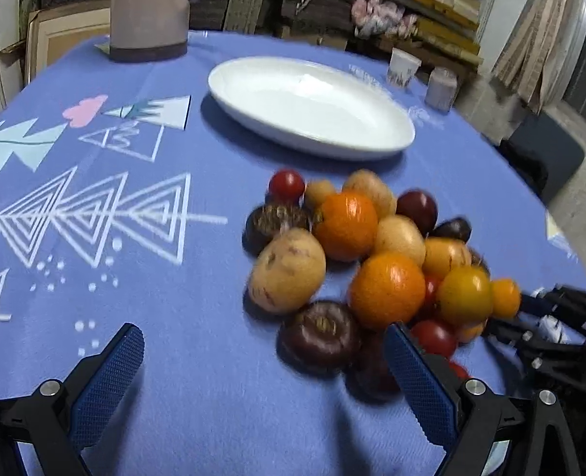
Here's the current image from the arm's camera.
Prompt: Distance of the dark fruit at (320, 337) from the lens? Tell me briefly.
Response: 14.4 centimetres, roughly.

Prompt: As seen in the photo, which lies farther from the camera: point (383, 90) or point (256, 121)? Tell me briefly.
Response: Probably point (383, 90).

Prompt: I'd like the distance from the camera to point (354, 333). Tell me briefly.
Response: It's 15.1 centimetres away.

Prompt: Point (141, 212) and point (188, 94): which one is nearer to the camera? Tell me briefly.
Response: Point (141, 212), by the look of it.

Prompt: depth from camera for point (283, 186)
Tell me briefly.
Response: It's roughly 21.9 centimetres from the lens.

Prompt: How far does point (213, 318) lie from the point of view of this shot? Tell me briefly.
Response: Depth: 15.6 centimetres.

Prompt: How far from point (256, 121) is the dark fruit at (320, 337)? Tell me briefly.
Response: Straight line: 19.3 centimetres.

